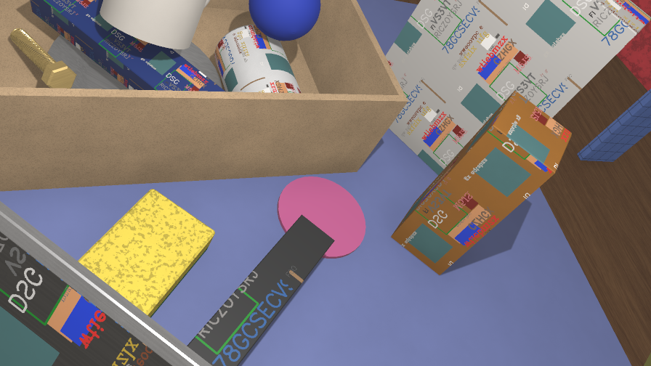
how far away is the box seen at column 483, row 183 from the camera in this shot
Approximately 56.0 cm.
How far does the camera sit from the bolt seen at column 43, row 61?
That's 56.9 cm.
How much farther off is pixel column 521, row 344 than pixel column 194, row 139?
It's 9.8 cm farther away.
